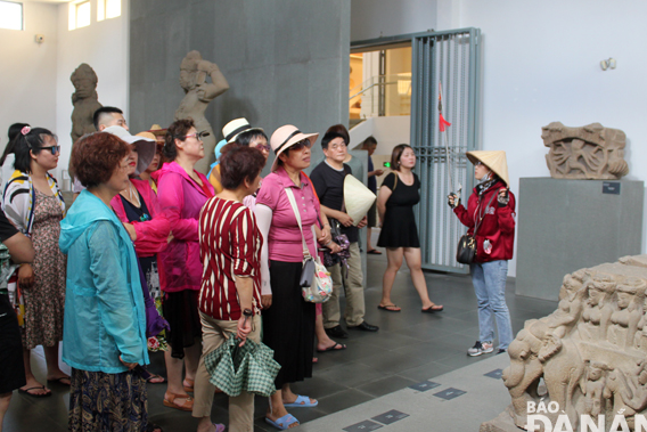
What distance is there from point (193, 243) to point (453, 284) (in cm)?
453

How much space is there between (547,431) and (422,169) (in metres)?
5.99

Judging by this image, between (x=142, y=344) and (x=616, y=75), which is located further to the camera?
(x=616, y=75)

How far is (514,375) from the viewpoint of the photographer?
2730 millimetres

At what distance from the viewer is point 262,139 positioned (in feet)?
13.5

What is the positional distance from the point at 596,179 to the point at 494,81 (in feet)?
7.14

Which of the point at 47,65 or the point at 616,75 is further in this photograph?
the point at 47,65

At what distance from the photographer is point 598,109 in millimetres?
6806

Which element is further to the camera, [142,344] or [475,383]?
[475,383]

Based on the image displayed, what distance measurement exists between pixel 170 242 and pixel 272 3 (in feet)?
16.3

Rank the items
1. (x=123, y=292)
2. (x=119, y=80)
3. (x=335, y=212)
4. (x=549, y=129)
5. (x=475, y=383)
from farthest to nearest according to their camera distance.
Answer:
1. (x=119, y=80)
2. (x=549, y=129)
3. (x=335, y=212)
4. (x=475, y=383)
5. (x=123, y=292)

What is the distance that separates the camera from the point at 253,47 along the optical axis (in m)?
8.01

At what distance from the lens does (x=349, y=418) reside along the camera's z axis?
323cm

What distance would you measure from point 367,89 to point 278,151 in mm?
10252

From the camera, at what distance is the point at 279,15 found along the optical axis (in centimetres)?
757

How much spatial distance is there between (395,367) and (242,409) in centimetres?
172

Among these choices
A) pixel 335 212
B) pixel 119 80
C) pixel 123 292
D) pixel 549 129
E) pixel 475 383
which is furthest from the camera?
pixel 119 80

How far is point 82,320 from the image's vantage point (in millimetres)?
2427

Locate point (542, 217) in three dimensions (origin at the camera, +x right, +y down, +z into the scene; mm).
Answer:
(2401, 12, 6549)

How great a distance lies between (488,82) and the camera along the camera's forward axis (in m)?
7.90

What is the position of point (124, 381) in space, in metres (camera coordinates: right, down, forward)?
(-0.82, 0.68, 2.51)

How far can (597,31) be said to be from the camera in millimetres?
6817

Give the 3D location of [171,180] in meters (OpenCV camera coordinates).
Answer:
(-0.88, -0.20, 3.50)
